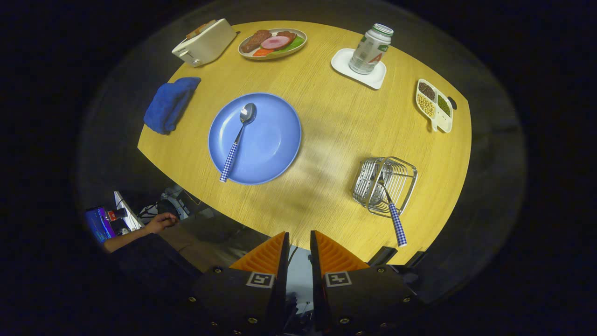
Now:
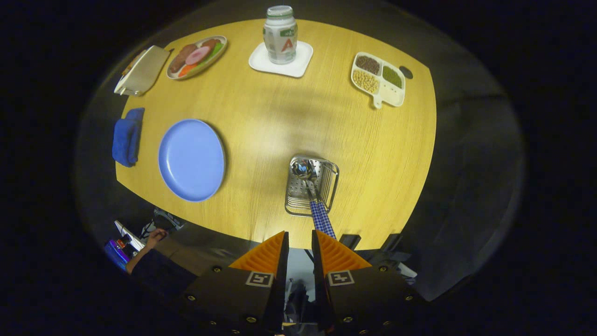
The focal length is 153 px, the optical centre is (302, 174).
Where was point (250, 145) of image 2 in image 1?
[324, 140]
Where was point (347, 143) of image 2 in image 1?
[408, 157]
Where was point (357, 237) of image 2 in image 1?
[393, 250]
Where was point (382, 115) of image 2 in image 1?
[435, 138]
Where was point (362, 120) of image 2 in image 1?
[420, 139]
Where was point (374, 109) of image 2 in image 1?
[430, 131]
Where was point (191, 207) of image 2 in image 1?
[229, 193]
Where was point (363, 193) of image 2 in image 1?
[411, 207]
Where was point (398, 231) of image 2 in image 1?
[424, 249]
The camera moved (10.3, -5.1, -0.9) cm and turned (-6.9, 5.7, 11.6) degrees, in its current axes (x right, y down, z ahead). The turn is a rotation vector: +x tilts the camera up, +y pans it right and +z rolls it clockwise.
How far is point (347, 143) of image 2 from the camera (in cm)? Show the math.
In image 1: (408, 157)
Lens distortion: too large to triangulate
Depth by eye ≈ 31.6 cm
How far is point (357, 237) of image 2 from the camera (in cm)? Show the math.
In image 1: (393, 250)
Lens distortion: too large to triangulate
Depth by eye ≈ 35.5 cm
